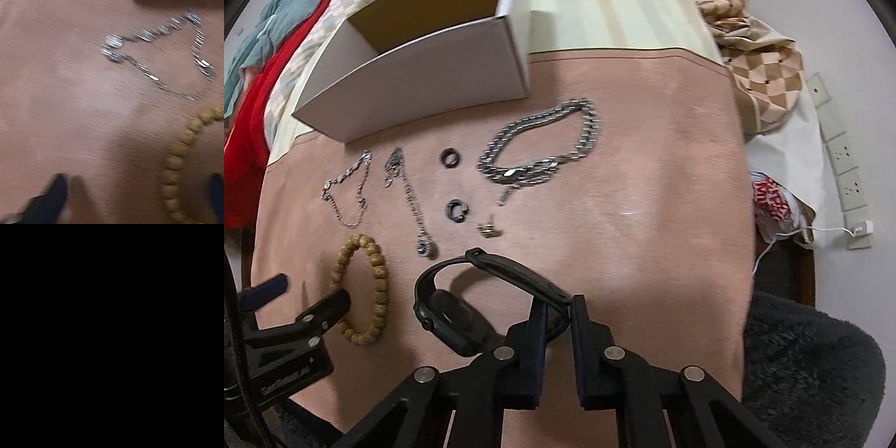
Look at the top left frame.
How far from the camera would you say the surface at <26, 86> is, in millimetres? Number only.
147
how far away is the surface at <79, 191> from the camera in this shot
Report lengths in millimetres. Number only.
132
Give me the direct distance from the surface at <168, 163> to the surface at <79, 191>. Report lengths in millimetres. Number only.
61
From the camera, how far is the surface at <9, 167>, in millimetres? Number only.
144
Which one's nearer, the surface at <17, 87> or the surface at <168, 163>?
surface at <168, 163>
